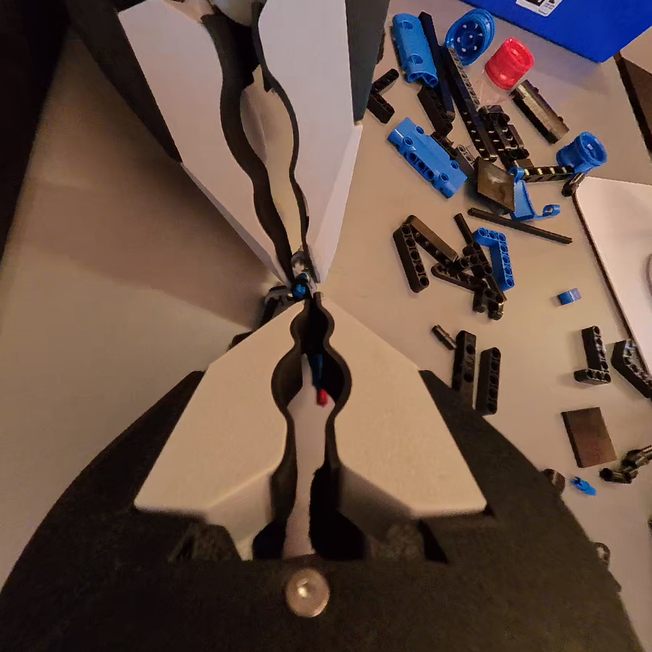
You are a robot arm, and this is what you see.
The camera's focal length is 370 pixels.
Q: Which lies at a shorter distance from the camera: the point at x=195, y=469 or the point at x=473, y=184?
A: point at x=195, y=469
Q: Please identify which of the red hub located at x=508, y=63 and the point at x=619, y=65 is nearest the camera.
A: red hub located at x=508, y=63
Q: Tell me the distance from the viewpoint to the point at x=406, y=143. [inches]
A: 9.4
